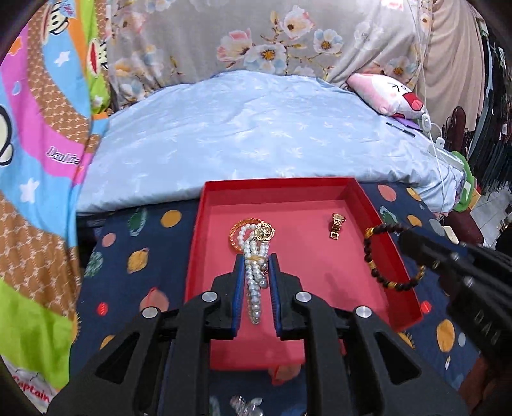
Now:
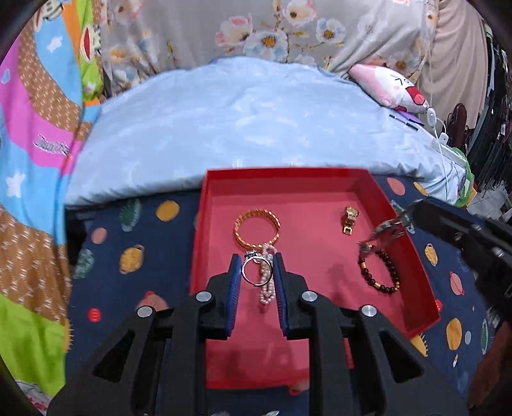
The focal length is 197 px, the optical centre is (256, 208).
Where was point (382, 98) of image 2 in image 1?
[380, 106]
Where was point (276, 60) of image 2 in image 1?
[276, 72]
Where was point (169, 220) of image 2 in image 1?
[171, 226]
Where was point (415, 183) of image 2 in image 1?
[408, 189]
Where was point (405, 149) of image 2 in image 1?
[398, 156]
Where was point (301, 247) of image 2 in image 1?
[289, 251]
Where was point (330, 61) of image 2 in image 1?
[328, 72]
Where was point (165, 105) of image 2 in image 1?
[169, 120]
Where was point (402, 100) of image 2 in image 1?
[399, 107]
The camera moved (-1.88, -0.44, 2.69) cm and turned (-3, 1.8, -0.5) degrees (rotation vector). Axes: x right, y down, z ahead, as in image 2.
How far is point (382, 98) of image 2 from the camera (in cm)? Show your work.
Match in image 1: (380, 106)
Lens distortion: too large to triangulate
Depth by eye ≈ 63.2 cm
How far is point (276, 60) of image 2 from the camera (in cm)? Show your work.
Match in image 1: (276, 72)
Lens distortion: too large to triangulate
Depth by eye ≈ 78.9 cm
